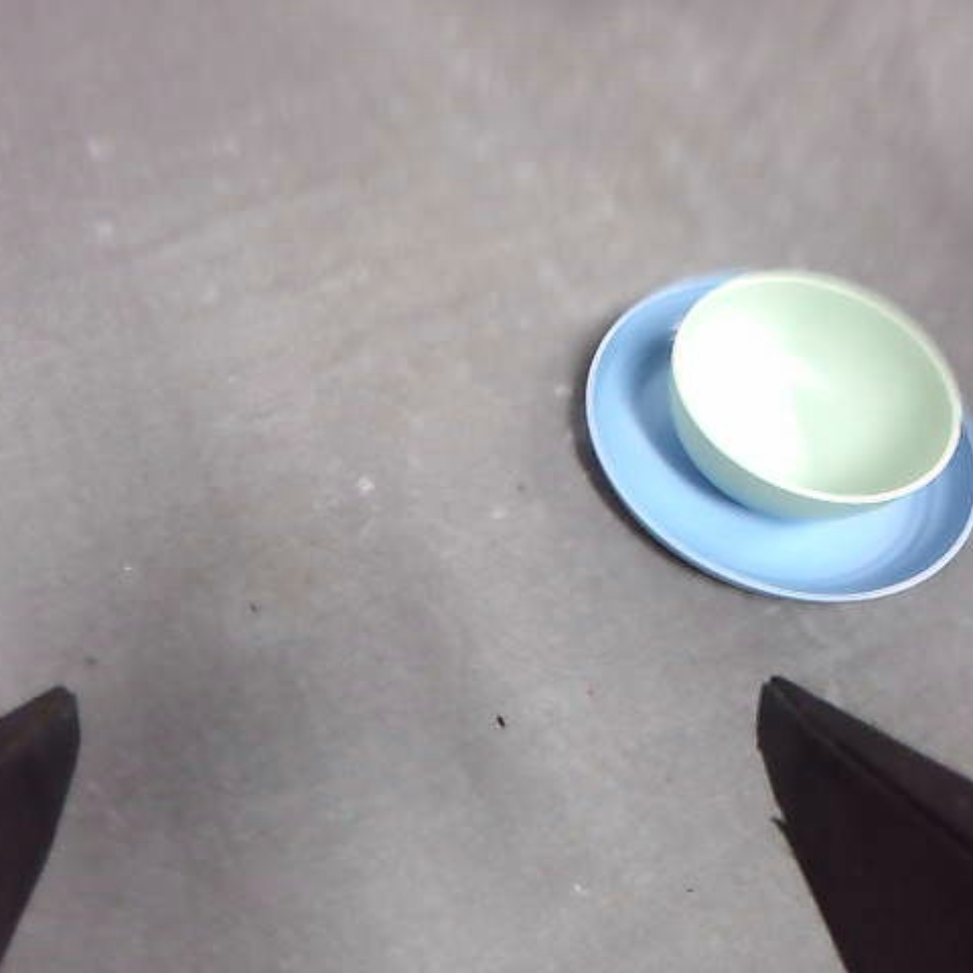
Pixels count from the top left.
With respect to the bowl at [815, 400], does the blue plate at [878, 552] appear down or up in the frame?
down
Would moving right or moving left take the gripper toward the blue plate at [878, 552]?
right
How should the gripper move sideways to line up with the bowl at [815, 400]: to the left or to the right?
right
Would the fingertips stop short of the bowl at [815, 400] with the gripper advancing 23 centimetres?
yes
If the camera-carrying gripper advances 17 centimetres, do the fingertips travel past the point even with the blue plate at [878, 552]?
no
